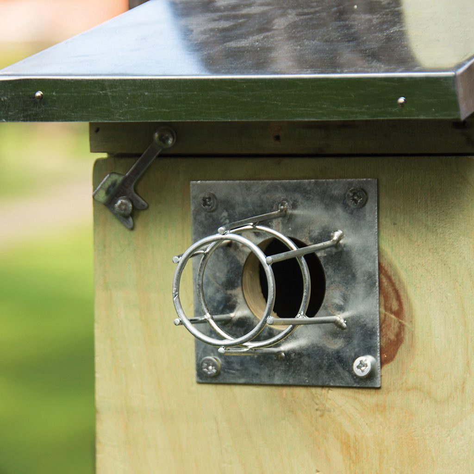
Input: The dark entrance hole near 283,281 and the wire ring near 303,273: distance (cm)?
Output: 10.3cm
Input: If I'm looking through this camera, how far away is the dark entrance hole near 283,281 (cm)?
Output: 44.2cm
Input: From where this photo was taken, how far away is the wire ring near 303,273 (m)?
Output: 0.339m
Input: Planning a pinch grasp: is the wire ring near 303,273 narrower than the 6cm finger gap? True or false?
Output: true
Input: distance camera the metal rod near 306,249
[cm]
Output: 34.3cm
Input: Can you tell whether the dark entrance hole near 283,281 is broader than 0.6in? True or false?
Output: true
